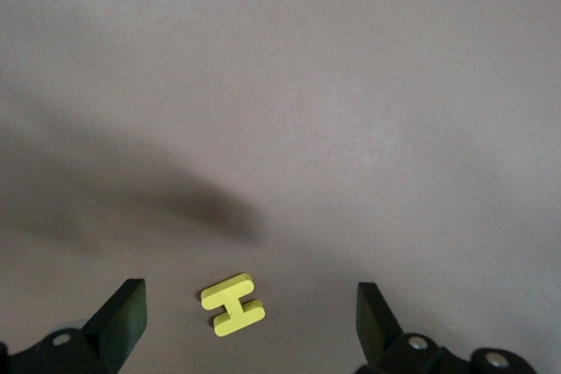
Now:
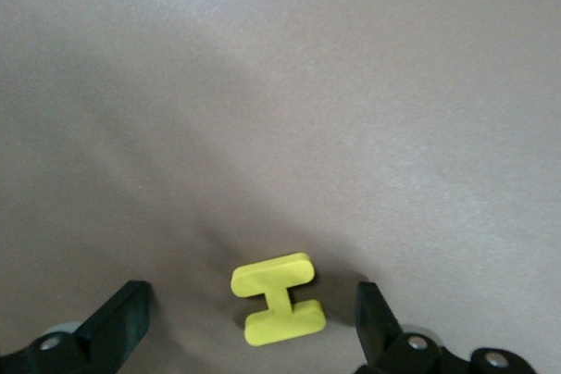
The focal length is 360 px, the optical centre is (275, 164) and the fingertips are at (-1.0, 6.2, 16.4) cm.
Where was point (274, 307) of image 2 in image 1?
[231, 311]
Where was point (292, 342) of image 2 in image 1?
[246, 330]
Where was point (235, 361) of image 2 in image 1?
[210, 346]
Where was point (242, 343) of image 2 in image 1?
[213, 335]
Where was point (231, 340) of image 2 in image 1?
[206, 335]
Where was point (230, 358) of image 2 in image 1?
[206, 345]
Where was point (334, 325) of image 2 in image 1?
[271, 314]
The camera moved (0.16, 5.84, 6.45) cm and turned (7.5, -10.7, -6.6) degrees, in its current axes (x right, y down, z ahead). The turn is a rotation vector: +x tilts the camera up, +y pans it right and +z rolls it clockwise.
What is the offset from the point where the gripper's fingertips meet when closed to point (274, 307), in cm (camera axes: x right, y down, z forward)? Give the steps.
In image 1: (231, 311)
Lens distortion: small
Corrected for the turn = (231, 311) rotated by (-7.5, 10.7, 6.6) degrees = (277, 365)
Shift in y = 365 - 307 = 58 px
Pixels from centre = 365 - 164 = 201 px
Depth = (focal length * move down - pixels from centre * move ahead) / shift = (360 * 5.84 - 201 * 6.45) / 58 = (2102.4 - 1296.45) / 58 = 805.95 / 58 = 13.9 cm
Right of the camera = (x - centre x) * depth / focal length = (274 - 275) * 13.9 / 360 = 0.0 cm
Down from the camera = (y - centre y) * depth / focal length = (307 - 164) * 13.9 / 360 = 5.5 cm
Offset = (right, down, depth) - fingertips = (0.0, 5.5, 13.9) - (-1.0, 6.2, 16.4) = (1.0, -0.7, -2.5) cm
Between the fingers? maybe
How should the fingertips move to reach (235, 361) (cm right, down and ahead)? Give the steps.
In image 1: (210, 346)
Lens distortion: small
Corrected for the turn = (210, 346) rotated by (-7.5, 10.7, 6.6) degrees = (251, 399)
Shift in y = 399 - 361 = 38 px
Pixels from centre = 399 - 164 = 235 px
Depth = (focal length * move down - pixels from centre * move ahead) / shift = (360 * 5.84 - 235 * 6.45) / 38 = (2102.4 - 1515.75) / 38 = 586.65 / 38 = 15.4 cm
Right of the camera = (x - centre x) * depth / focal length = (235 - 275) * 15.4 / 360 = -1.7 cm
Down from the camera = (y - centre y) * depth / focal length = (361 - 164) * 15.4 / 360 = 8.4 cm
Offset = (right, down, depth) - fingertips = (-1.7, 8.4, 15.4) - (-1.0, 6.2, 16.4) = (-0.7, 2.2, -1.0) cm
Between the fingers? no
